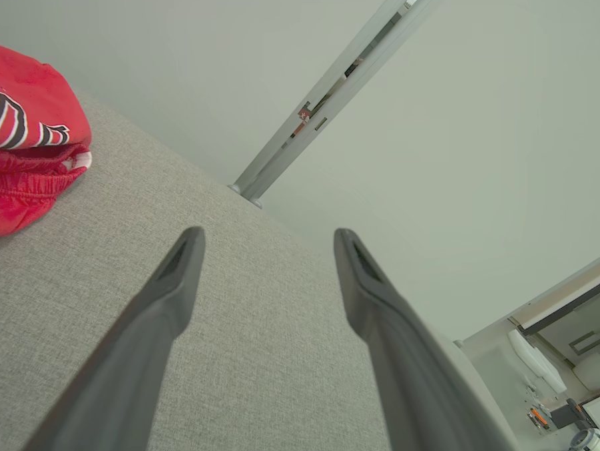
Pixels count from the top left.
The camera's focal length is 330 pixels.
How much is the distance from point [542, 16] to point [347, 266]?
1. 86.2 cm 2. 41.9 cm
1. 86.2 cm
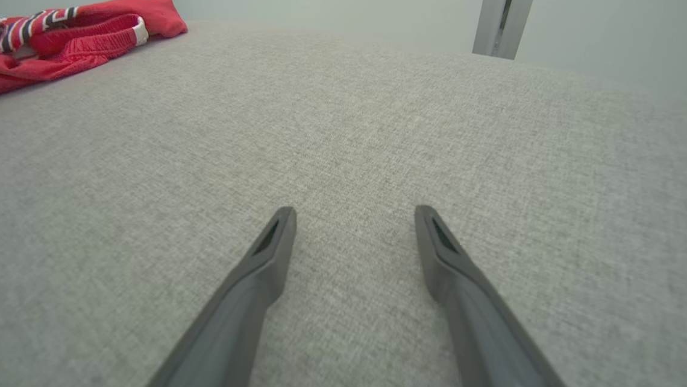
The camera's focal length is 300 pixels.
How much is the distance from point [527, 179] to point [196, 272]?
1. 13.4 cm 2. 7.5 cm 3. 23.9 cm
1. 13.4 cm
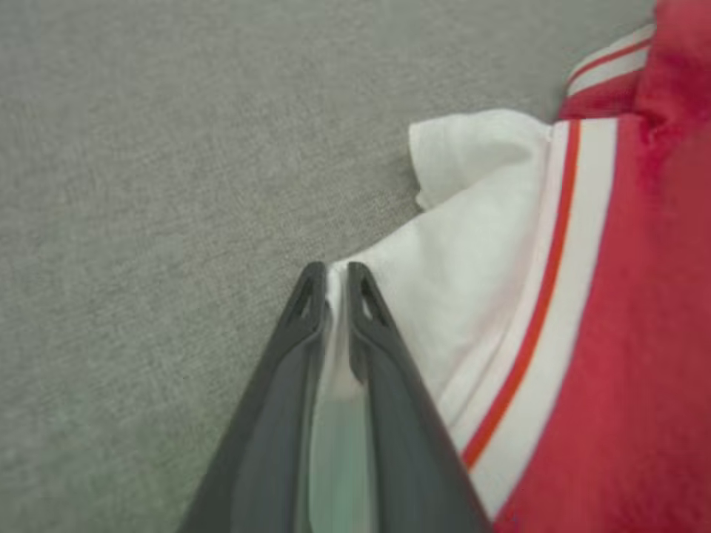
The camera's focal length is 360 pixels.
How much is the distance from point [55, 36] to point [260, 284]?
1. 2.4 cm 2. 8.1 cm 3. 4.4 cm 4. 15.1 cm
4. 15.1 cm
